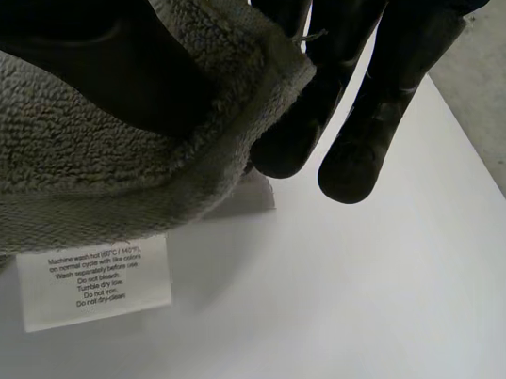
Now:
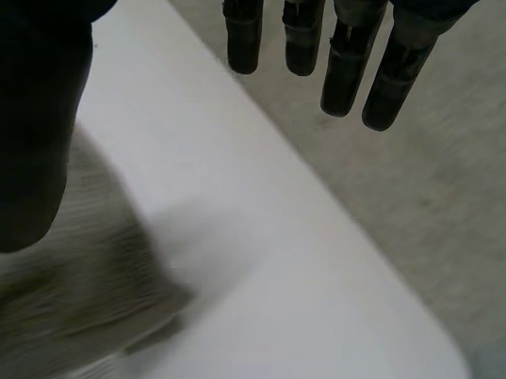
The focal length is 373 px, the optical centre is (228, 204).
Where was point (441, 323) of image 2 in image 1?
out of view
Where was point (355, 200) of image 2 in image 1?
[485, 128]
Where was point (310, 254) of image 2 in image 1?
[418, 175]
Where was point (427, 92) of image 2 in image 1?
out of view
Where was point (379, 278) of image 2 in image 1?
[495, 220]
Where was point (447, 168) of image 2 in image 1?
out of view
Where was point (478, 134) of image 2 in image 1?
out of view
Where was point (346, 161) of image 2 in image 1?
[485, 77]
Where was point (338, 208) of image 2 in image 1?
[461, 134]
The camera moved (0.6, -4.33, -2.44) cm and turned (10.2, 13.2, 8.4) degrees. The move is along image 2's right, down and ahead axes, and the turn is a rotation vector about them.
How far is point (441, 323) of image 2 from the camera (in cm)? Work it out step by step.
Match in image 1: out of view, so can't triangulate
Depth by eye ≈ 59.7 cm
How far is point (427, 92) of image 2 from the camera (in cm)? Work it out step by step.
Match in image 1: out of view, so can't triangulate
Depth by eye ≈ 52.9 cm
